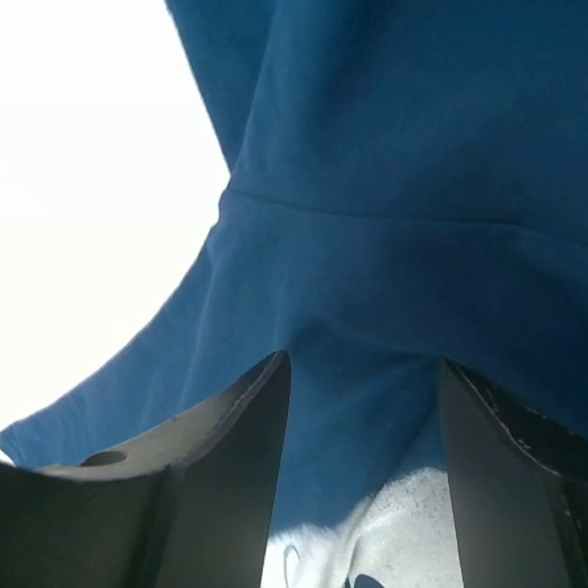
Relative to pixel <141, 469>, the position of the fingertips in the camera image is higher.
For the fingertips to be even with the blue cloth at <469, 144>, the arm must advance 30 mm.
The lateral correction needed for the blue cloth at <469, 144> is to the right.
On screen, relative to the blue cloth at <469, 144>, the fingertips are lower.
